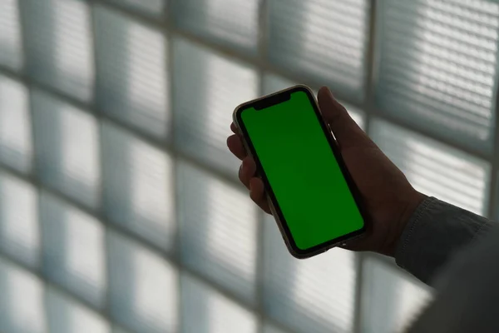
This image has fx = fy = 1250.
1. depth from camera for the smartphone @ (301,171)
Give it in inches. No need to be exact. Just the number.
44
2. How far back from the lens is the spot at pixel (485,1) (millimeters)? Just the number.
1049
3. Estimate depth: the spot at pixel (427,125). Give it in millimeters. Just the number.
1143
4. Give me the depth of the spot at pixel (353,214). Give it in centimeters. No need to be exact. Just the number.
108
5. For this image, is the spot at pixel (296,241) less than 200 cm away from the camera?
yep
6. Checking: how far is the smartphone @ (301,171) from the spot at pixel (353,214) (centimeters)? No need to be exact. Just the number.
7
